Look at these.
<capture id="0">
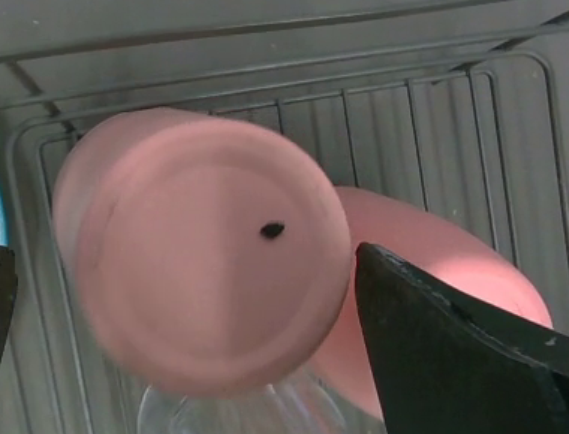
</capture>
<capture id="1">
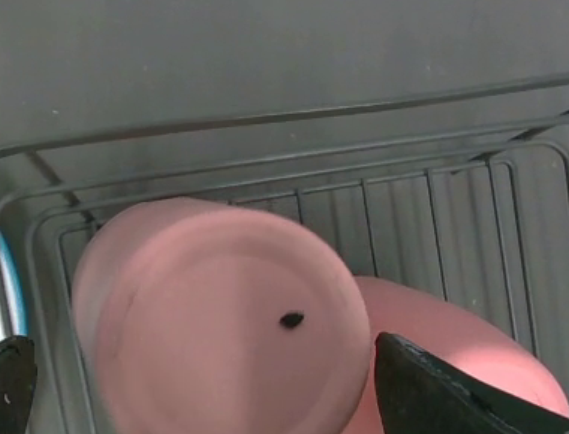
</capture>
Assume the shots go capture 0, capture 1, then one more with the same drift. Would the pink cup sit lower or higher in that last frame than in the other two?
Lower

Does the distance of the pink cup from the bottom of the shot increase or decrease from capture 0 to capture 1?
Decrease

